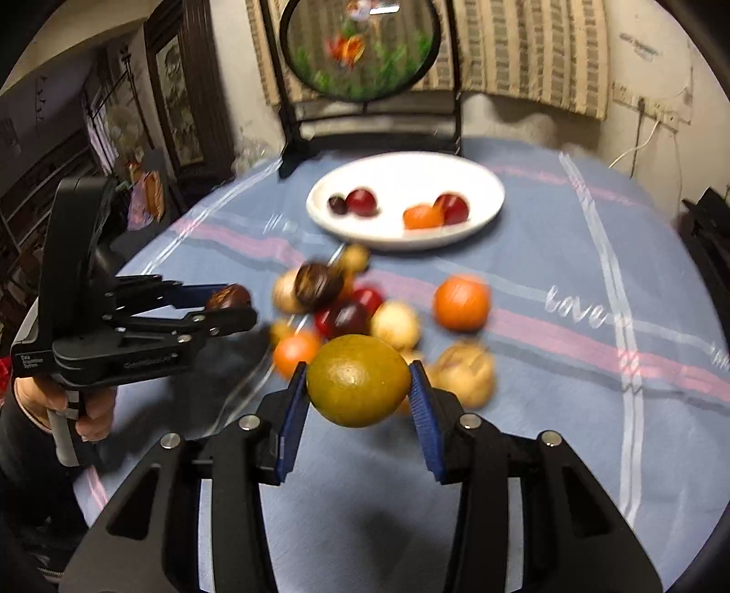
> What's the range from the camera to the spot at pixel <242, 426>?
Looks like 0.069 m.
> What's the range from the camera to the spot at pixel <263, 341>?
Looks like 0.236 m.
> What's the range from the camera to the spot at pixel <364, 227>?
Looks like 0.327 m.
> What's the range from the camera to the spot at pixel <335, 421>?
Looks like 0.092 m.
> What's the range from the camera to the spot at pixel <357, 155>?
Looks like 0.528 m.
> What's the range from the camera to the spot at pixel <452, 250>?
Looks like 0.284 m.
